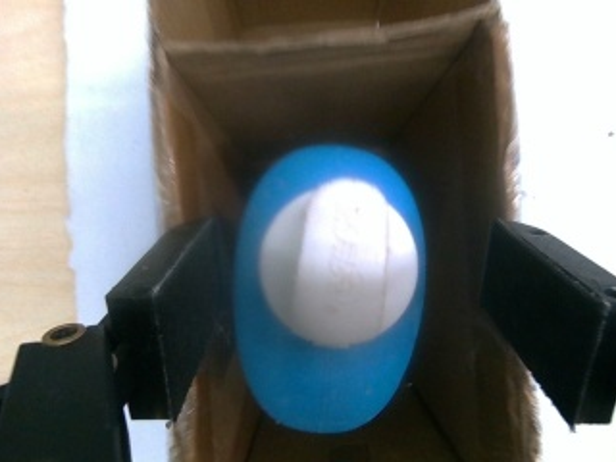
I want to know how far the surface at column 445, row 256 is from the camera.
about 16.1 cm

What's the camera depth reading for the surface at column 586, row 436?
about 26.7 cm

Looking at this photo, what's the depth of the surface at column 153, row 307?
about 6.8 cm

Camera-wise, the surface at column 170, row 310 or the surface at column 478, row 66, which is closer?
the surface at column 170, row 310

Which is closer to the camera if you compare the surface at column 555, row 129 and the surface at column 574, row 333?
the surface at column 574, row 333

Using depth, how far is the surface at column 170, row 310 from the surface at column 478, row 66?
about 11.1 cm

